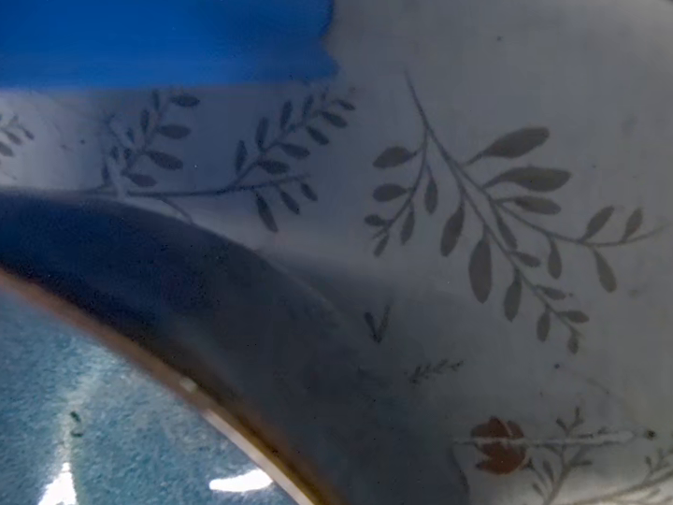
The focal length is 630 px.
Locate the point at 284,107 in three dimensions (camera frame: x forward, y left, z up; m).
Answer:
(0.126, 0.008, 0.025)

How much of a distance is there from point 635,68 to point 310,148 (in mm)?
60

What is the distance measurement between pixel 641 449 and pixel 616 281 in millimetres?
32

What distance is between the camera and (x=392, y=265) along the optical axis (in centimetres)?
12.3

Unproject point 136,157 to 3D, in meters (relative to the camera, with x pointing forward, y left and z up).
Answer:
(0.142, 0.037, 0.017)

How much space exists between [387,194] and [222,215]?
0.116ft

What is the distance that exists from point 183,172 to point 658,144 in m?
0.09

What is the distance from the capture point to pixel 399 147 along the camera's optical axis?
0.12 meters

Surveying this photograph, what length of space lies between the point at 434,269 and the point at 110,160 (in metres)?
0.07

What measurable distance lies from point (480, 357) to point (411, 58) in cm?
5.3

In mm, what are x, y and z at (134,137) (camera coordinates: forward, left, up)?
(141, 37, 20)

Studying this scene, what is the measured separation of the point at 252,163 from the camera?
131 mm

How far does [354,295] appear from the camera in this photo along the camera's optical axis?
0.13m

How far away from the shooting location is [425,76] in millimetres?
112

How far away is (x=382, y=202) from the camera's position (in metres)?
0.12

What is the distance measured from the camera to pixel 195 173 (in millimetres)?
137

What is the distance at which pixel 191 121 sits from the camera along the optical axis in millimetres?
135

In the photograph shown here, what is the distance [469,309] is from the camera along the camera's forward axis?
0.385ft
